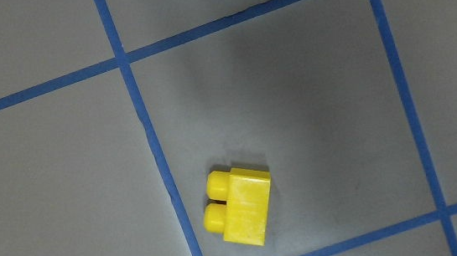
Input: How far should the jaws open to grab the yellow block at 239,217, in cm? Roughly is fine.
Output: About 5 cm
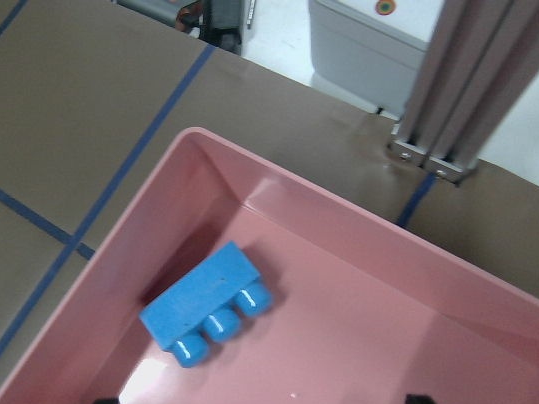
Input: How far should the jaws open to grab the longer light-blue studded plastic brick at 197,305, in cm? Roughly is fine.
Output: About 6 cm
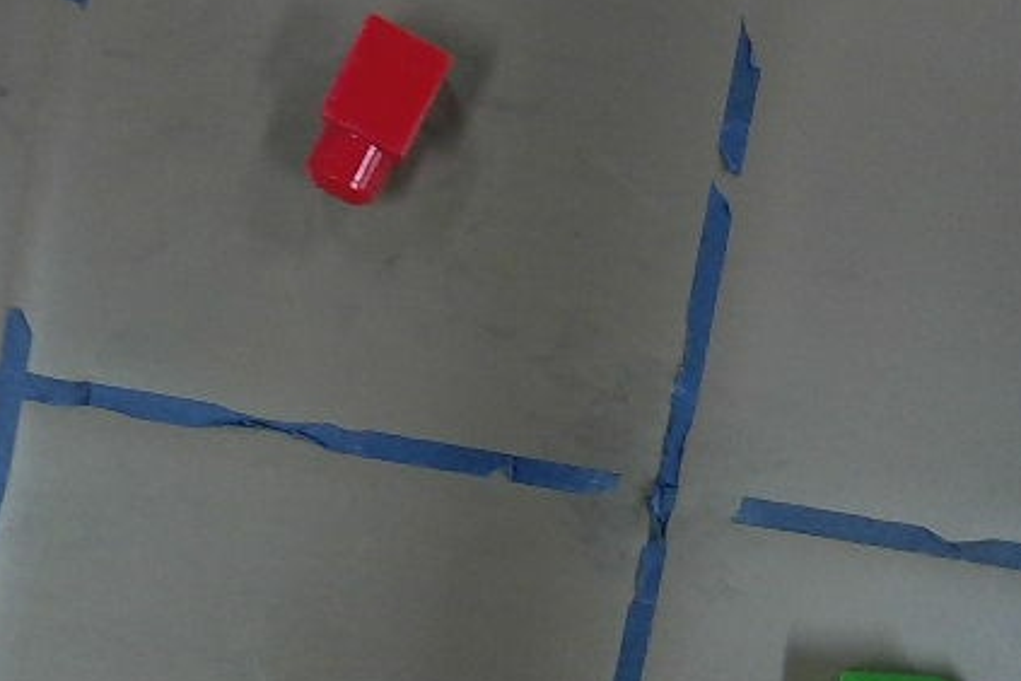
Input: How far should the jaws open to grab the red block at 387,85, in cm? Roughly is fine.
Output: About 3 cm
